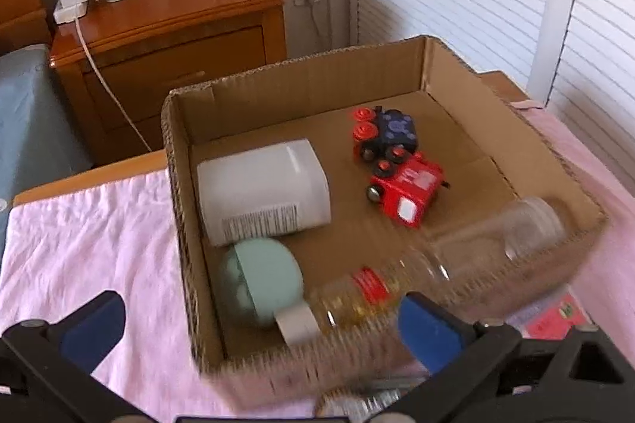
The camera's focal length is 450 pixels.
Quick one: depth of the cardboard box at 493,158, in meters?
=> 0.329
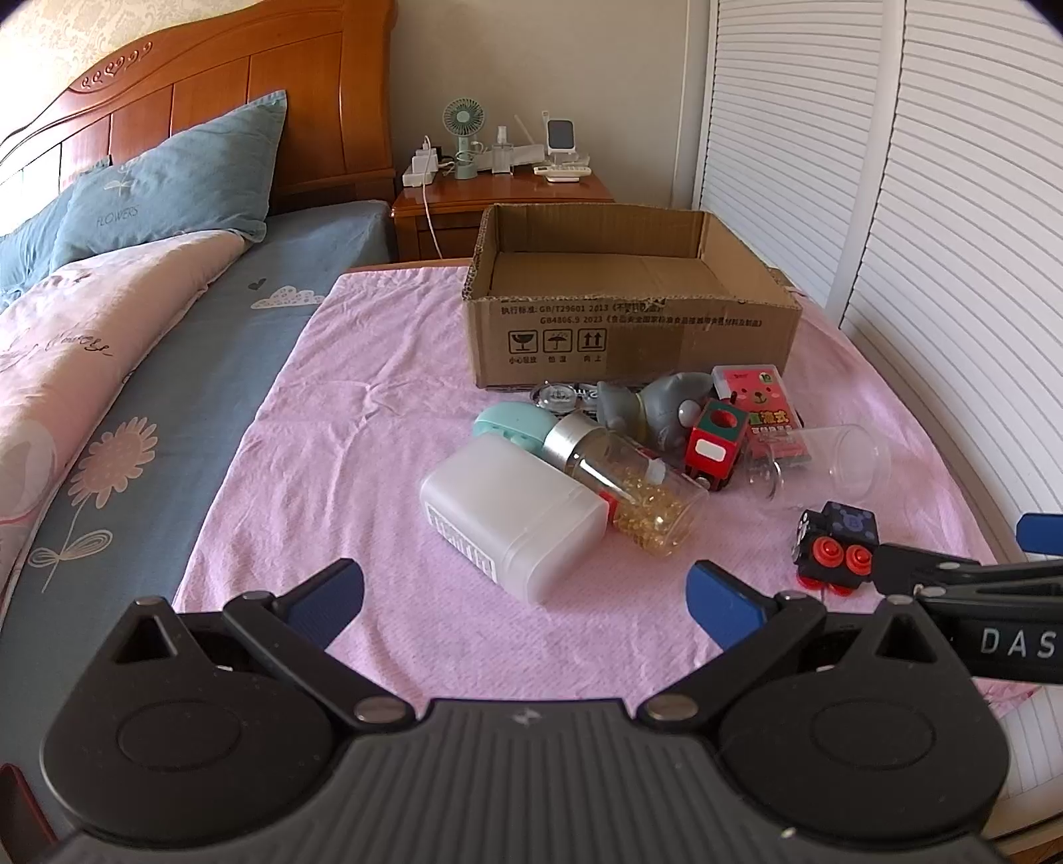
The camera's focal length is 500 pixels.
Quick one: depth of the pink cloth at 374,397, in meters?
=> 0.366
